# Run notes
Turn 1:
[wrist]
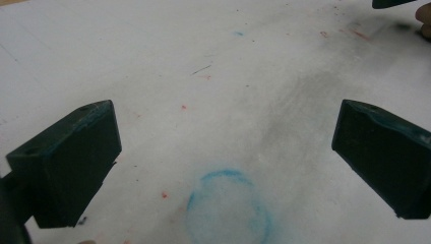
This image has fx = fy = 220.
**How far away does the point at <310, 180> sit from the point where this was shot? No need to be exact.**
16 cm

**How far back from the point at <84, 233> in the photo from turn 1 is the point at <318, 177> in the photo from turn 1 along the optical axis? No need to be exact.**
5 cm

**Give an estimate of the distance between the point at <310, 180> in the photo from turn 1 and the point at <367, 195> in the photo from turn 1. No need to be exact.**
4 cm

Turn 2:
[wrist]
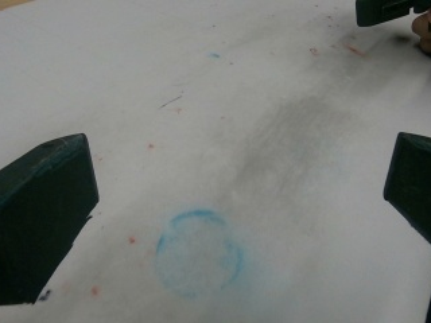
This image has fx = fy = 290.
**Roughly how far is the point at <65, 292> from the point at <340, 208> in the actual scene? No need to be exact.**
18 cm

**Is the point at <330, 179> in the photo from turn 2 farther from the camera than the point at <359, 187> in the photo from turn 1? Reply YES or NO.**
YES

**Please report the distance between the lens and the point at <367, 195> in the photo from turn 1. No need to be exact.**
16 cm

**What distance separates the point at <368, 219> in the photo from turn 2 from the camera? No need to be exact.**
20 cm

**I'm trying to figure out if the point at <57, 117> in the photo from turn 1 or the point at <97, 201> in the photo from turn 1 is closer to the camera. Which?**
the point at <97, 201> in the photo from turn 1

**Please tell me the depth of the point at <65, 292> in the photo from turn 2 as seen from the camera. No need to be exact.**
16 cm

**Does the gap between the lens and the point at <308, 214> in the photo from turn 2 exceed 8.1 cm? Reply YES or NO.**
YES

